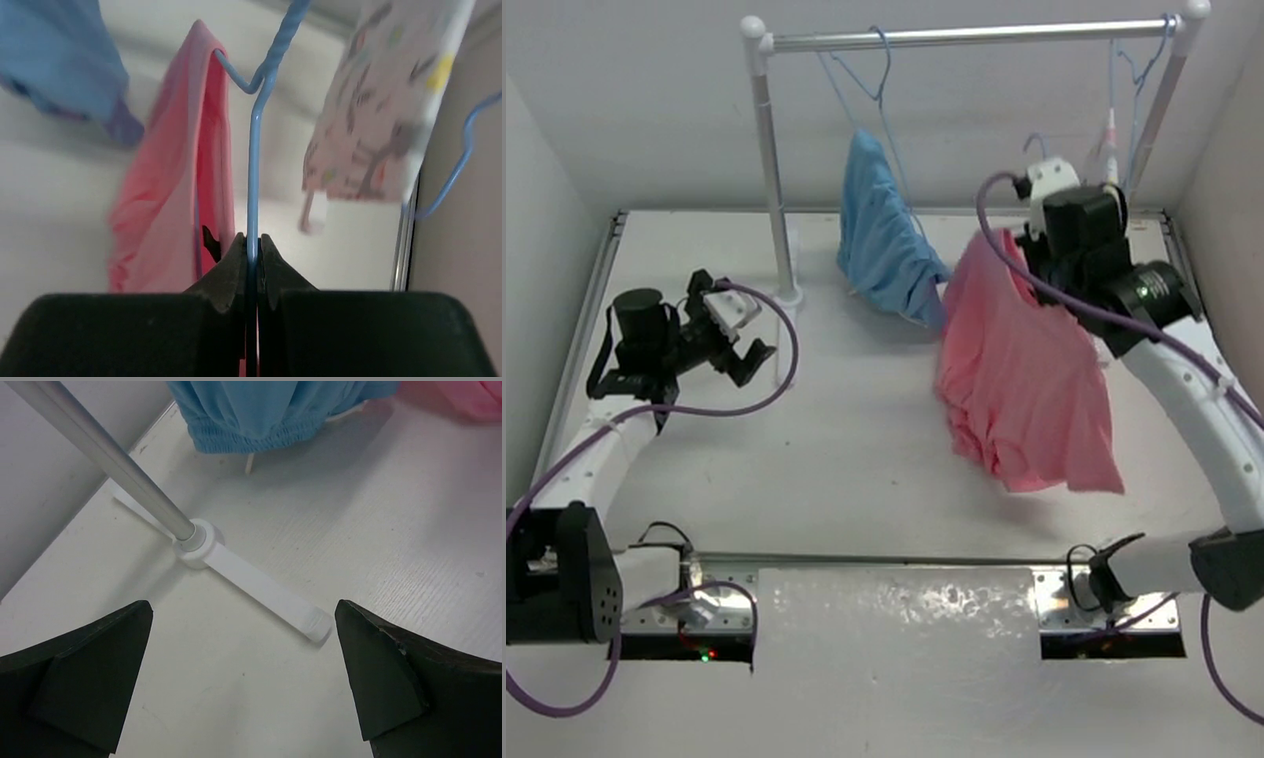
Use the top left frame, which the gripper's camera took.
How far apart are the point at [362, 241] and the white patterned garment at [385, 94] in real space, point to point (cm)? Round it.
31 centimetres
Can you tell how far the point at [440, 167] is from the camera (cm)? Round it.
59 centimetres
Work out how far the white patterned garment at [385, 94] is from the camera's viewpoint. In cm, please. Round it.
28 centimetres
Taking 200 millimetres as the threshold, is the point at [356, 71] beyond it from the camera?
yes
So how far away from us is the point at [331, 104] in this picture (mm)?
413 millimetres
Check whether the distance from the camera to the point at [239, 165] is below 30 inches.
yes
